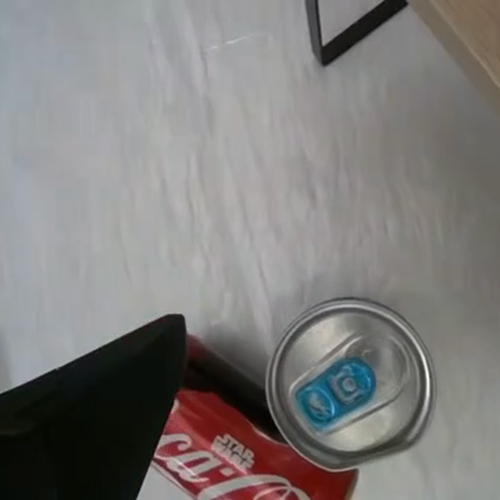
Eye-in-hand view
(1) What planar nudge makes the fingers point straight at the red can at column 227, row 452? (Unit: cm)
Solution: left 4.5, down 10.2
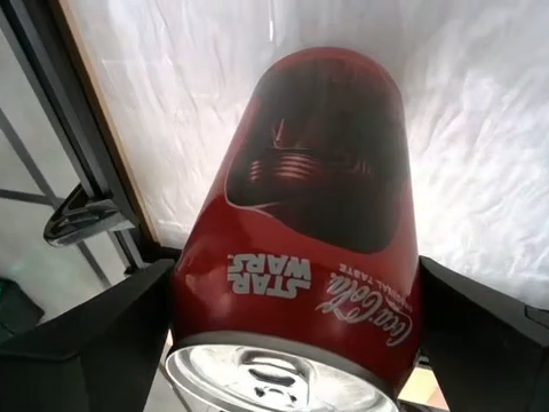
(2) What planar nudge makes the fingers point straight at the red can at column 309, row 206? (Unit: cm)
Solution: right 0.4, up 2.7
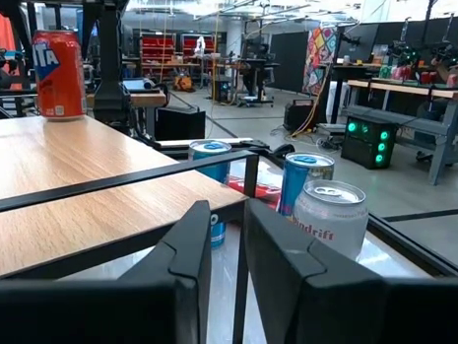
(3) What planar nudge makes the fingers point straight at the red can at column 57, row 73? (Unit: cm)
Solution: left 20.5, up 1.9
